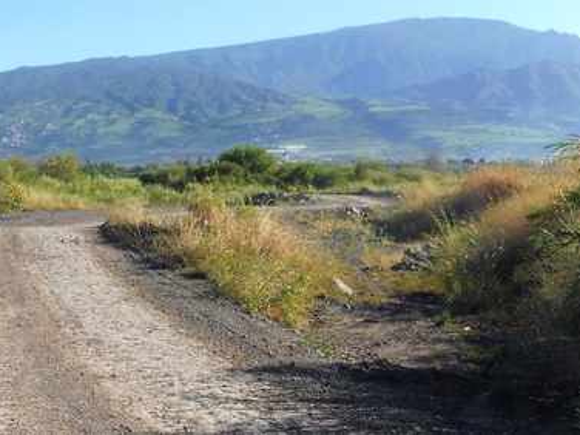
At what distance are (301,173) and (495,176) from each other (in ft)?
98.6

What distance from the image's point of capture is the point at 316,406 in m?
6.69

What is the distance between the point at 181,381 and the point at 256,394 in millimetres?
576

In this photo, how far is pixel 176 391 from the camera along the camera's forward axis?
6948 millimetres

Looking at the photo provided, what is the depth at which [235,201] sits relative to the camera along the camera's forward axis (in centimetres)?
2207

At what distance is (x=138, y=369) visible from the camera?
759 cm

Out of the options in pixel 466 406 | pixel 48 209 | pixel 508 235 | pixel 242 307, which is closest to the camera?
pixel 466 406

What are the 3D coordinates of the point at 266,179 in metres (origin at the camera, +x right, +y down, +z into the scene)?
(-1.11, -1.72, 50.58)

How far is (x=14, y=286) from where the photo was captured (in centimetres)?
1152

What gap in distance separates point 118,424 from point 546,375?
9.48 feet

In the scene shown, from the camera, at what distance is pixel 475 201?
23.0 meters

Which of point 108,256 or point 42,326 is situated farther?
point 108,256

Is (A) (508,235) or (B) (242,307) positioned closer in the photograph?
(B) (242,307)

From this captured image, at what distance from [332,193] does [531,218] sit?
90.8 ft

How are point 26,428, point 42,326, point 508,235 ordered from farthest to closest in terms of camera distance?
point 508,235 → point 42,326 → point 26,428

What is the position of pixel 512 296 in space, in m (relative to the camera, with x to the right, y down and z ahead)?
(2.24, 0.81, 11.73)

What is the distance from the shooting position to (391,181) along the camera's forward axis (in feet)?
177

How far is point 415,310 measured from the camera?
12.3 metres

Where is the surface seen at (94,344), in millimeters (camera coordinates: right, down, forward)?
(-1504, 988, 8433)

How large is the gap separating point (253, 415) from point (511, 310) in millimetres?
5353

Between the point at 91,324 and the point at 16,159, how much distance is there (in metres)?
35.6

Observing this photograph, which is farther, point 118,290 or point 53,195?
point 53,195

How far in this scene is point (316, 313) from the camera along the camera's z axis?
11424 millimetres
